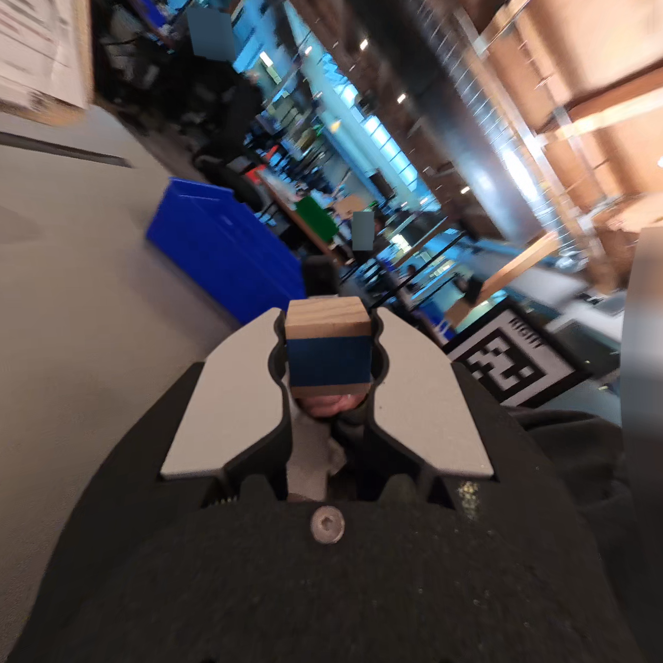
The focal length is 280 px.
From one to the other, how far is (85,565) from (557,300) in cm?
544.4

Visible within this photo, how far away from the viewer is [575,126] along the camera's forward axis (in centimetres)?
281.6

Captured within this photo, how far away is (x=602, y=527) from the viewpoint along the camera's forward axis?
0.916 feet

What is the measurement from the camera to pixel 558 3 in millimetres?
2466

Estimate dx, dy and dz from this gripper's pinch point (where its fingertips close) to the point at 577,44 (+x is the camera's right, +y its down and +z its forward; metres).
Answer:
(2.292, -2.661, 2.447)

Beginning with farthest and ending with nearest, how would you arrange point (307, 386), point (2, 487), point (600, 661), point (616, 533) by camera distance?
point (616, 533) > point (2, 487) > point (307, 386) > point (600, 661)

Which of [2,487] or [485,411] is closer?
[485,411]

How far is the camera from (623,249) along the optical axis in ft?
11.742

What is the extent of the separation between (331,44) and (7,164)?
22.090 feet

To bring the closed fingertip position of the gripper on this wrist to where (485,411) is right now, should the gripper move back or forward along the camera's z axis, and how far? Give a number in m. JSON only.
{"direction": "back", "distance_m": 0.068}

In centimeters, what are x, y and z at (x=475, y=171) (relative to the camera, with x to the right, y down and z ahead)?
(195.0, -216.5, 376.2)

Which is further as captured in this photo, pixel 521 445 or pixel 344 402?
pixel 344 402

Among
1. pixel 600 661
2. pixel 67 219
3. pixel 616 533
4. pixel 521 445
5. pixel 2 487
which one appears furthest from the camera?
pixel 67 219

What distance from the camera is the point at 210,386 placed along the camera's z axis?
8.3 cm

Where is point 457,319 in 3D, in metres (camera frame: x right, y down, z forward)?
(1.229, -0.113, 2.716)

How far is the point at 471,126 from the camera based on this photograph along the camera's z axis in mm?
3443

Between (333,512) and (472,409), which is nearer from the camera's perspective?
(333,512)

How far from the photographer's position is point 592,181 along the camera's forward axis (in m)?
3.185

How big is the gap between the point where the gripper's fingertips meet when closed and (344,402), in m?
0.222

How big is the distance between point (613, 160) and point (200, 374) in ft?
15.745

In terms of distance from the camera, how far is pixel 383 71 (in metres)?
4.647

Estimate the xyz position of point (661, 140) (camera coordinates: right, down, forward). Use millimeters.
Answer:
(3080, -1781, 2597)

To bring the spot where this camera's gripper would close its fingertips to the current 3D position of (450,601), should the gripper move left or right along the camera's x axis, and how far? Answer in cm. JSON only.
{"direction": "right", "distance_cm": 1.9}

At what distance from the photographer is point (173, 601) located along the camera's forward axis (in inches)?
1.61

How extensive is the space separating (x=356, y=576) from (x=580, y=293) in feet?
18.054

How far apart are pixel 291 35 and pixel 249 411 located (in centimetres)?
726.1

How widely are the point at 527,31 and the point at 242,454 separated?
14.854 ft
